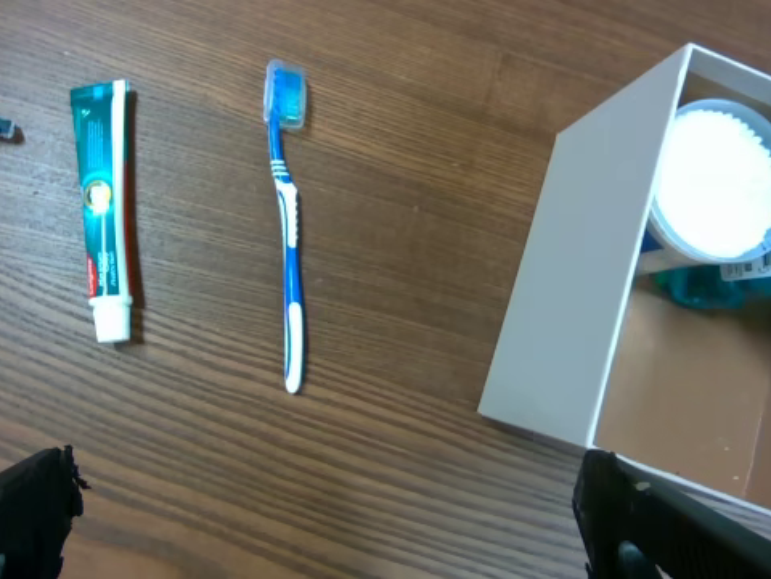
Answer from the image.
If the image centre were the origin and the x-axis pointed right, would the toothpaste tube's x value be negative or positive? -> negative
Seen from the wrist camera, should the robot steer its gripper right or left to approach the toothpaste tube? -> left
